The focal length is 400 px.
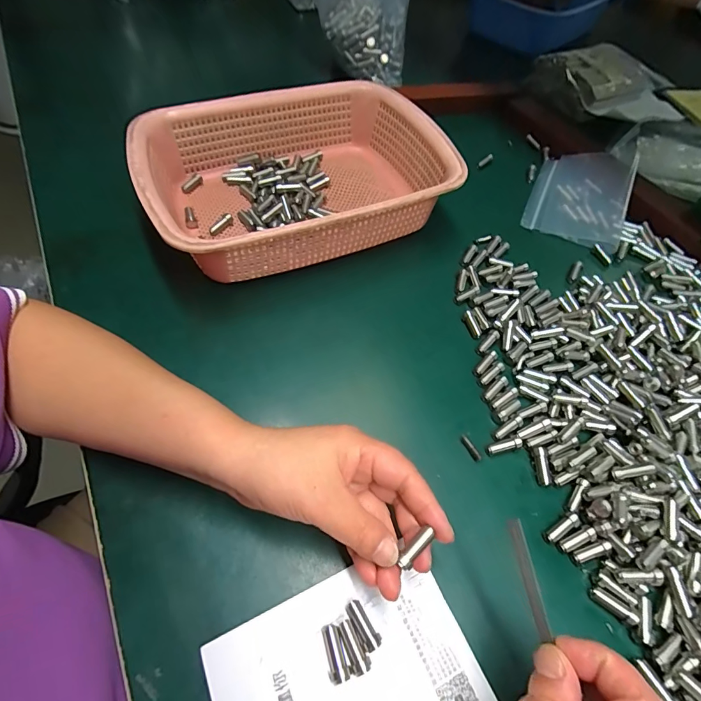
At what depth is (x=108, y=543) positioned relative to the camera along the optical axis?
0.832 feet

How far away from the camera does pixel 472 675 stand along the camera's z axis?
234mm

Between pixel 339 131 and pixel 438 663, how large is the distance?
531 millimetres

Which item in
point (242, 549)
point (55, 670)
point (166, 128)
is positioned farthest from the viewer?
point (166, 128)

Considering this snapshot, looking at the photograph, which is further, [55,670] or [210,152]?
[210,152]

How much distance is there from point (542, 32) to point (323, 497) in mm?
923

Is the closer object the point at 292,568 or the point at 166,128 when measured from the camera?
the point at 292,568

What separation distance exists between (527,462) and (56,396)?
326mm

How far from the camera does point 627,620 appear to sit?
0.251 metres

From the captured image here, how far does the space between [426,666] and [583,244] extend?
437mm

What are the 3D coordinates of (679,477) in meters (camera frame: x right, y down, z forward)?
(0.241, 0.093, 0.296)

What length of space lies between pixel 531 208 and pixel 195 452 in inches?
18.19

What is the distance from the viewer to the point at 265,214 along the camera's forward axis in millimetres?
422

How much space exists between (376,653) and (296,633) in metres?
0.048

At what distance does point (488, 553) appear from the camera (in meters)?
0.276

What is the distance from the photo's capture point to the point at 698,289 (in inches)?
16.63

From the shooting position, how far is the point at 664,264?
0.445 metres

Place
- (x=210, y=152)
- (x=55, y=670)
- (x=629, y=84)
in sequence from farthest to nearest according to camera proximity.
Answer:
1. (x=629, y=84)
2. (x=210, y=152)
3. (x=55, y=670)

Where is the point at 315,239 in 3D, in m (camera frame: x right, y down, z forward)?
(-0.031, -0.099, 0.363)

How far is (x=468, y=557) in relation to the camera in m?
0.275

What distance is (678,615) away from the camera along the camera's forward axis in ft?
0.831

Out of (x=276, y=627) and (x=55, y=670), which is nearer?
(x=55, y=670)

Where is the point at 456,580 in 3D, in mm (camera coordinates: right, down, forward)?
(69, 150, 265)
